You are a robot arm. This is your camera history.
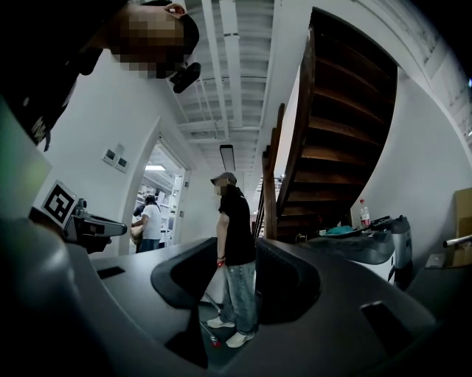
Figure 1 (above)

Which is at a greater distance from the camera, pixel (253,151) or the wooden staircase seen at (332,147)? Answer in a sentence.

Between pixel (253,151) and the wooden staircase seen at (332,147), the one lying at greater depth is pixel (253,151).

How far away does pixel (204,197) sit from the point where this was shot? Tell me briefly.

In camera coordinates, pixel (204,197) has a depth of 1.56 m.

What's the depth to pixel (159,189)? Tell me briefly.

The camera is separated from pixel (159,189) by 3.40 m.

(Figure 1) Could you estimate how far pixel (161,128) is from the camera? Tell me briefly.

The camera sees pixel (161,128) at a depth of 0.96 m.

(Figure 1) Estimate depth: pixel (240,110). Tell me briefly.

Pixel (240,110) appears at a camera distance of 1.07 m.

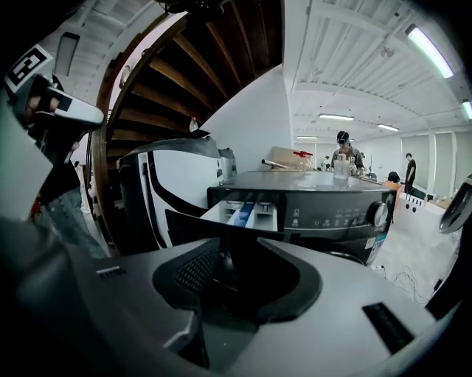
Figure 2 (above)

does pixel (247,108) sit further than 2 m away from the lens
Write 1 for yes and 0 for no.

0

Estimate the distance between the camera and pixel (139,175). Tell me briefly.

Pixel (139,175) appears at a camera distance of 0.47 m.

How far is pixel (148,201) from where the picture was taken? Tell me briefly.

In camera coordinates, pixel (148,201) has a depth of 0.49 m.

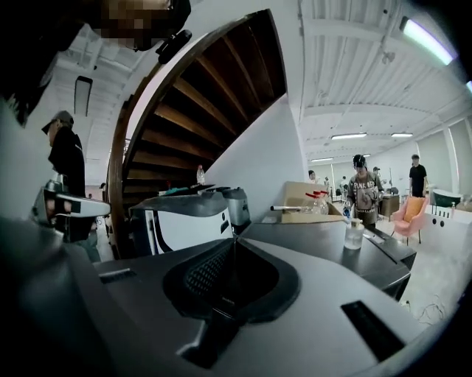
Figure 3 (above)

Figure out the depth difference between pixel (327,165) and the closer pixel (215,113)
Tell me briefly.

Relative to pixel (215,113), pixel (327,165) is further back by 4.00 m.

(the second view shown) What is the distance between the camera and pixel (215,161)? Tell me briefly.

In camera coordinates, pixel (215,161) has a depth of 0.64 m.

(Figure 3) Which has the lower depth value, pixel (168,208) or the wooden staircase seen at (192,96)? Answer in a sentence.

Depth-wise, of pixel (168,208) and the wooden staircase seen at (192,96), the nearer is pixel (168,208).

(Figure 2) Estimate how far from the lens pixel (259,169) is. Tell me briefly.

The distance between the lens and pixel (259,169) is 1.69 m.

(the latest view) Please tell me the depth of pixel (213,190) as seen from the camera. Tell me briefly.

Measured from the camera, pixel (213,190) is 0.72 m away.

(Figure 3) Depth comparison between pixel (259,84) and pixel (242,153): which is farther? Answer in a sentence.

Between pixel (242,153) and pixel (259,84), the one that lies farther from the camera is pixel (242,153).

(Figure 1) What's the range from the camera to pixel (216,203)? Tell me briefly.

The depth of pixel (216,203) is 1.51 m.

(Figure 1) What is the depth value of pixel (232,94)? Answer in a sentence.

From the look of it, pixel (232,94) is 0.90 m from the camera.

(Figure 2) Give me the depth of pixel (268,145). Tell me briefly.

Pixel (268,145) appears at a camera distance of 1.58 m.

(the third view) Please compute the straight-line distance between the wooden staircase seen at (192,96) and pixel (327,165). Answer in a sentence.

The straight-line distance between the wooden staircase seen at (192,96) and pixel (327,165) is 6.92 m.

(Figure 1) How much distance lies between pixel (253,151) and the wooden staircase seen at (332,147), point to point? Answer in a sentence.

Pixel (253,151) and the wooden staircase seen at (332,147) sit about 1.47 m from each other.

